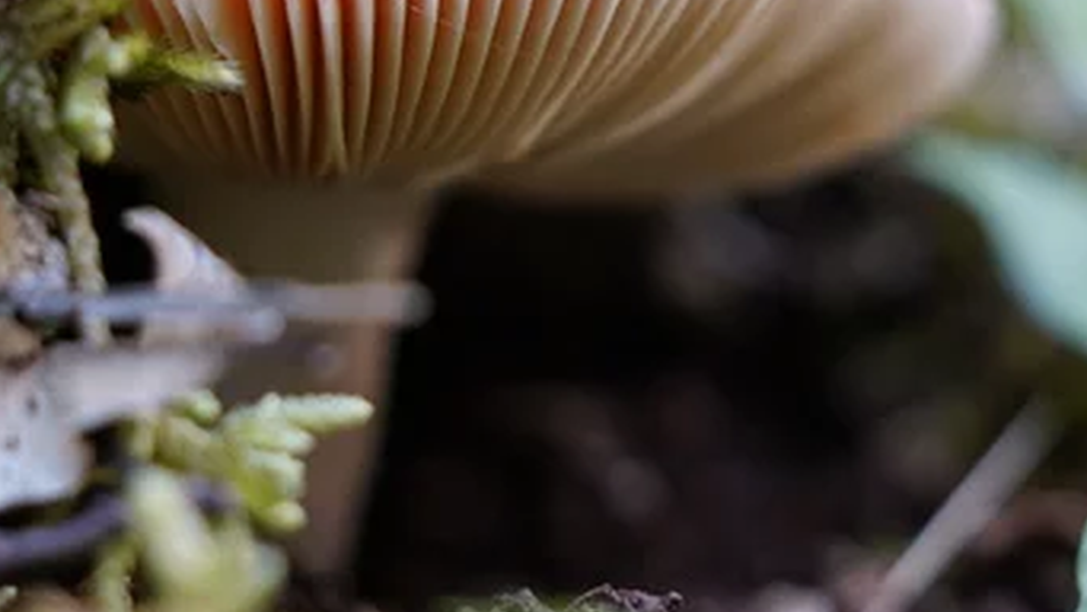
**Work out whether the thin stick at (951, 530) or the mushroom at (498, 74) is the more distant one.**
the thin stick

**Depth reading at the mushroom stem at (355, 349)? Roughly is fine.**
~14 centimeters

